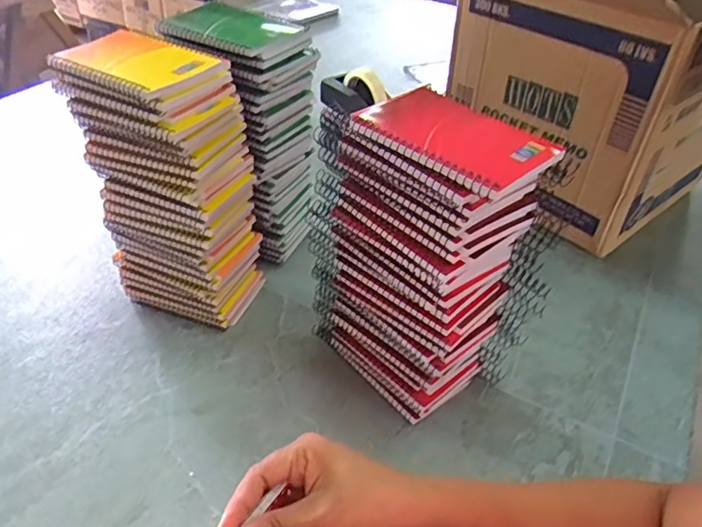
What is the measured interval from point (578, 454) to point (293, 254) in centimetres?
39.0

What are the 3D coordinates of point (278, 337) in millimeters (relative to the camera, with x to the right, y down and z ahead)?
(-80, 82, 595)

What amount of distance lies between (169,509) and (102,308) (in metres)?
0.27

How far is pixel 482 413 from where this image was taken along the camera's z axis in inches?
21.13

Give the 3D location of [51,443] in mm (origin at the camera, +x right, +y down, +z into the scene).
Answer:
(-274, 165, 493)

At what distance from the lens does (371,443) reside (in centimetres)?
50.6

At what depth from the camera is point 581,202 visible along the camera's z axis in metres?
0.71

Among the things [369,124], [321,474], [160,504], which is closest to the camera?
[321,474]

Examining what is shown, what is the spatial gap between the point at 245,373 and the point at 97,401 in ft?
0.47

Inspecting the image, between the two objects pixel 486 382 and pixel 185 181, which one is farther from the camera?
pixel 486 382

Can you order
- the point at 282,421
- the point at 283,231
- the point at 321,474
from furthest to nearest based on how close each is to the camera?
the point at 283,231 > the point at 282,421 > the point at 321,474

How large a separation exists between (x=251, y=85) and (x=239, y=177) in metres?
0.09

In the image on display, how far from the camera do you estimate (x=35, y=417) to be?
0.51 meters

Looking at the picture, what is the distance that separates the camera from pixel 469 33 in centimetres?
71.6

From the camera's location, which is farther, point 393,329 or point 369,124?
point 393,329

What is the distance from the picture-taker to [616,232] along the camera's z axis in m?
0.74

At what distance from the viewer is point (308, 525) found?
31.3cm

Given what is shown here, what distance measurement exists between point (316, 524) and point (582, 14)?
1.895ft

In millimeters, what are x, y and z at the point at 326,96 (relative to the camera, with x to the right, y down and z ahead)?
(-41, -285, 917)

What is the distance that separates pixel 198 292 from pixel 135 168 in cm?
14.3

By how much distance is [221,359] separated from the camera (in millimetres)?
573

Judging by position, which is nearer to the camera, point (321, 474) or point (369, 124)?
point (321, 474)

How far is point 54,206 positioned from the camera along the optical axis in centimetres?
76.8
